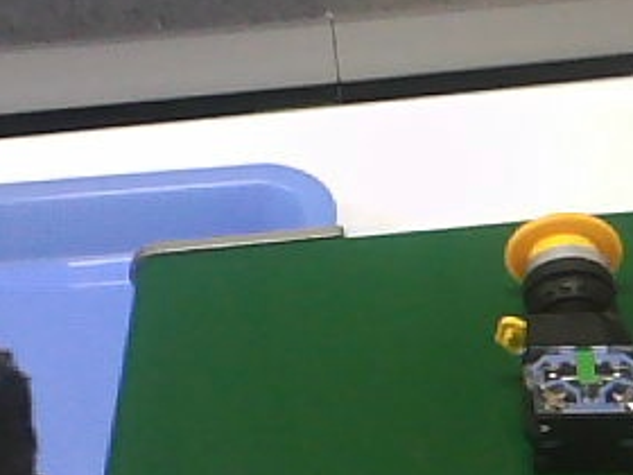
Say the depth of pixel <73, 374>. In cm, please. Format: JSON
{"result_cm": 47.1}
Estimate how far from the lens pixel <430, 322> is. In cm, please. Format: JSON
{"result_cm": 38.0}
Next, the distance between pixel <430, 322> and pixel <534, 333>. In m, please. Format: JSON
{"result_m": 0.052}
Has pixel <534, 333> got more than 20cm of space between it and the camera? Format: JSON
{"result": true}
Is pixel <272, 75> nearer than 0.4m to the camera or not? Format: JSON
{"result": false}
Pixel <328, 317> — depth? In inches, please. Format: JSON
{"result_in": 15.2}
